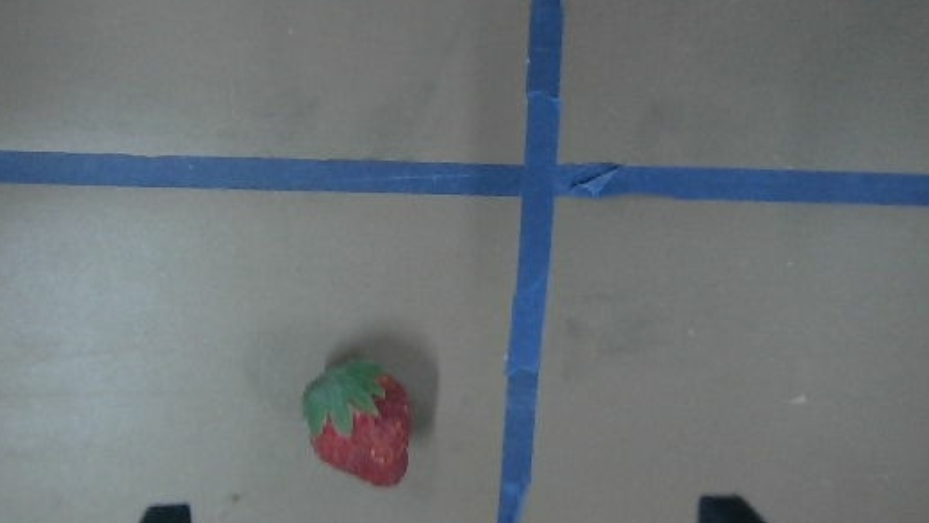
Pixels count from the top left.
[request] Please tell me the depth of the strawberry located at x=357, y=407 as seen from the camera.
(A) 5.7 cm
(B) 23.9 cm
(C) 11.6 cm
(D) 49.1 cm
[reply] B
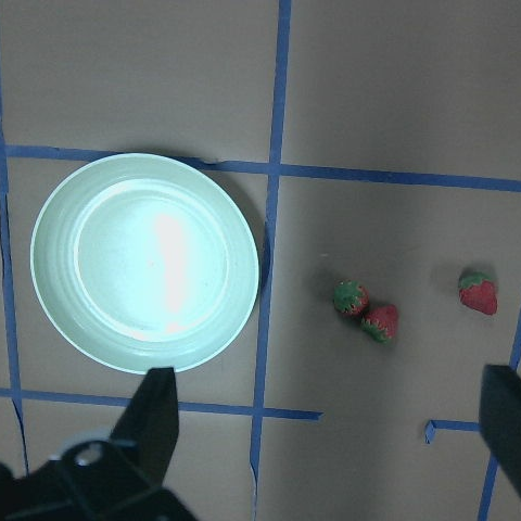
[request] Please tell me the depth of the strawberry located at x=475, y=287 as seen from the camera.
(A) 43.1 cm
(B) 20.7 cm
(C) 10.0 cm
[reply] A
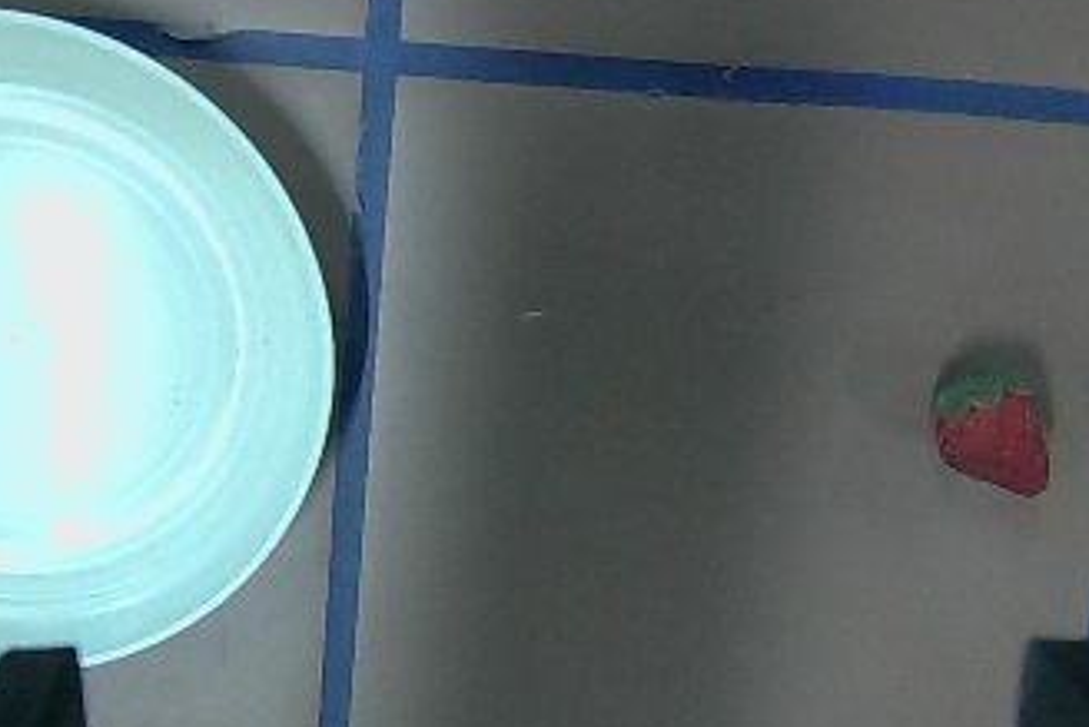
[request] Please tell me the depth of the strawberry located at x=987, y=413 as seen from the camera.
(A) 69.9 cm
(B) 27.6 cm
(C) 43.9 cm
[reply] C
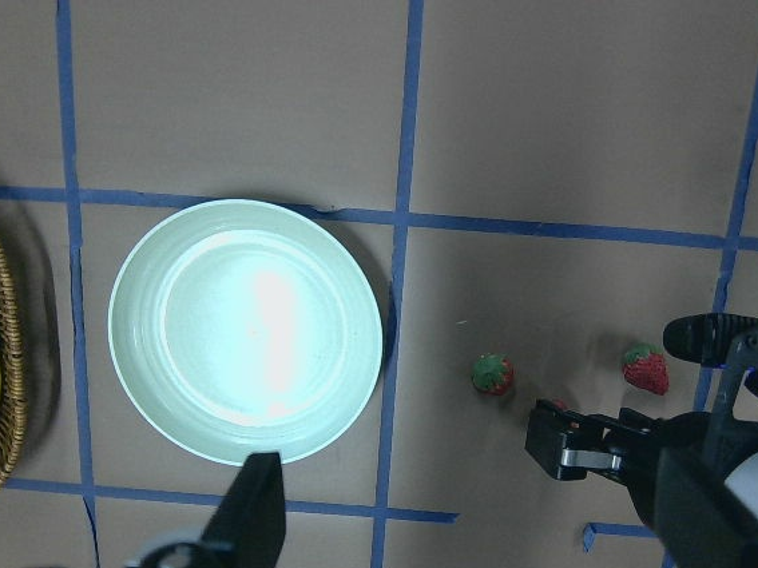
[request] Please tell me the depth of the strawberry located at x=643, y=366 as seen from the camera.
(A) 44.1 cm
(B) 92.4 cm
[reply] A
